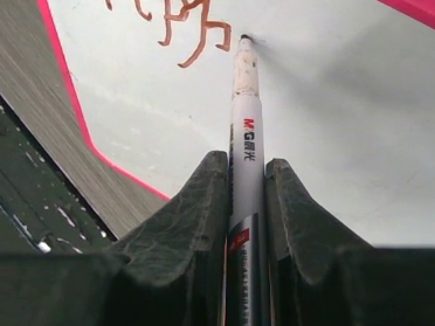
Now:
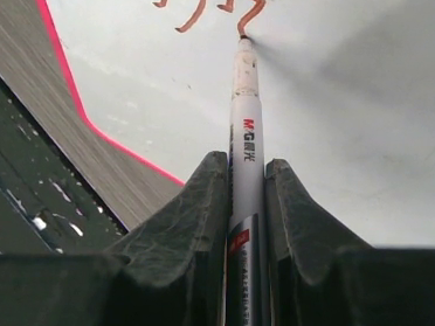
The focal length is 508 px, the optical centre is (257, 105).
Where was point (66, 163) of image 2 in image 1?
[71, 188]
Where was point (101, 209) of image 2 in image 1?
[104, 234]
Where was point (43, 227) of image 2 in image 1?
[48, 251]
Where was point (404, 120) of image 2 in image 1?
[384, 148]
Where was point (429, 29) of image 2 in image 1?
[400, 68]
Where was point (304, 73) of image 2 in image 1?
[294, 104]
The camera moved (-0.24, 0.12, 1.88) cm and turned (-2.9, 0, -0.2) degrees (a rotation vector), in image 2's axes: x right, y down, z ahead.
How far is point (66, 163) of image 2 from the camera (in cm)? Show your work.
Match in image 1: (71, 188)
Lens distortion: small
Corrected for the turn = (71, 188) rotated by (2.9, 0, 0.2) degrees = (72, 161)
Parallax in x = 72 - 66 = 6 px, too small to triangulate
Depth ≈ 40.9 cm
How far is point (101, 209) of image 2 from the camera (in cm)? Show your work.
Match in image 1: (104, 234)
Lens distortion: small
Corrected for the turn = (104, 234) rotated by (2.9, 0, 0.2) degrees = (105, 206)
Parallax in x = 105 - 101 = 4 px, too small to triangulate
Depth ≈ 40.9 cm
